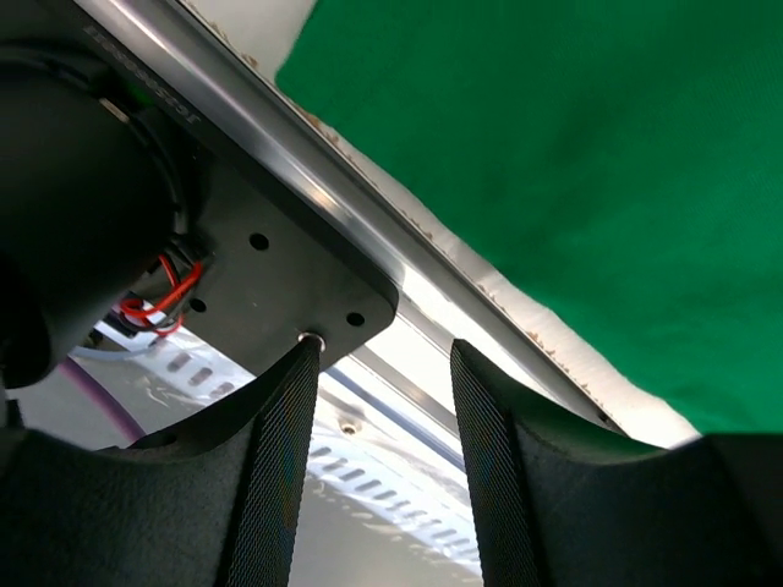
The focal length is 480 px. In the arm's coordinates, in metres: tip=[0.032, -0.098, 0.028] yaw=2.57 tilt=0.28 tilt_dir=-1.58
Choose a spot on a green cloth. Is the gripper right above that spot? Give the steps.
Green cloth: pixel (593, 140)
Spot straight below the gripper: (391, 310)
Gap right in the picture: about 0.052 m
Gap up in the picture: about 0.064 m
Picture right, in the arm's axes = (cos(yaw), sin(yaw)) = (cos(2.57), sin(2.57)) = (-0.841, 0.541)
Picture up, in the arm's axes = (-sin(yaw), cos(yaw)) = (-0.541, -0.841)
Move = gap right * picture right + gap up * picture up = 0.052 * (-0.841, 0.541) + 0.064 * (-0.541, -0.841) = (-0.078, -0.026) m
Goal = tip + move = (0.032, -0.098) + (-0.078, -0.026) = (-0.046, -0.124) m
Distance to move = sqrt((-0.078)^2 + (-0.026)^2) = 0.082 m
Lined up (within 0.02 m)? 0.082 >= 0.02, so no
